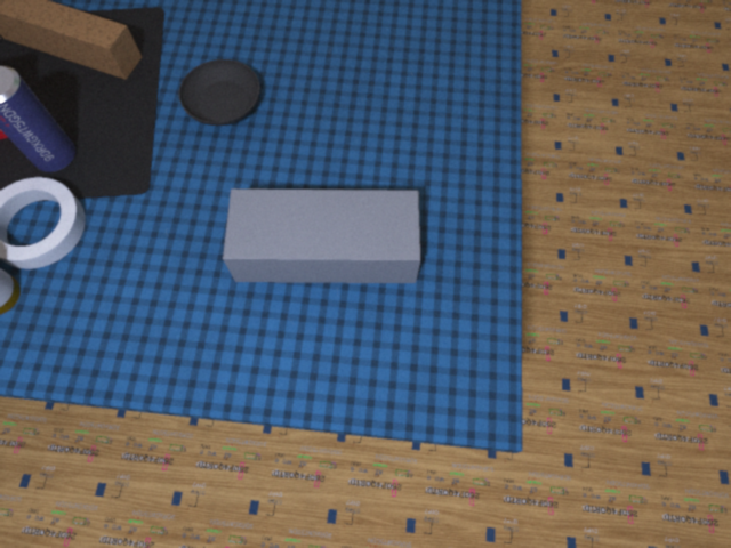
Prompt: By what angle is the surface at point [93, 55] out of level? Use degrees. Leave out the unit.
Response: 90

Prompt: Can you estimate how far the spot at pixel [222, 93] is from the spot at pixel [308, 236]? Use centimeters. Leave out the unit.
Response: 28.4

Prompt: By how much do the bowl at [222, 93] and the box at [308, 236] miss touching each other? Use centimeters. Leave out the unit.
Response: 12.4

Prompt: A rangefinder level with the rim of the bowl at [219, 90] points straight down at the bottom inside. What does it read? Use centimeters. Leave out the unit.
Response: 2.1

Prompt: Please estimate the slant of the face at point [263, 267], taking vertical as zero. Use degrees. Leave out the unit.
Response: 0

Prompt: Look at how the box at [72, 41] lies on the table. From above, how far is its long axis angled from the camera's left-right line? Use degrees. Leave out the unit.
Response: 22

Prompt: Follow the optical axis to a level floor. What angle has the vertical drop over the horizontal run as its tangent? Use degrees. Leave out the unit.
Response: 67

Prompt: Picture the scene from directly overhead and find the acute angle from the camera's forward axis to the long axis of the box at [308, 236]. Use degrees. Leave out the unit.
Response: 90

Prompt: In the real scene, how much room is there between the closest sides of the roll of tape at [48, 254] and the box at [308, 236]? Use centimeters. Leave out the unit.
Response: 19.0

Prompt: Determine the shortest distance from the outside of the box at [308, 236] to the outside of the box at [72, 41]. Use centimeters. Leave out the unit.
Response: 27.6

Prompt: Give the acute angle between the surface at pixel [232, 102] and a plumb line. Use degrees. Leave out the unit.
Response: 90

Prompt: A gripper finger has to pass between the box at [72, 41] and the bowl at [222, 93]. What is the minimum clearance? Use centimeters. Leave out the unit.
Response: 9.1

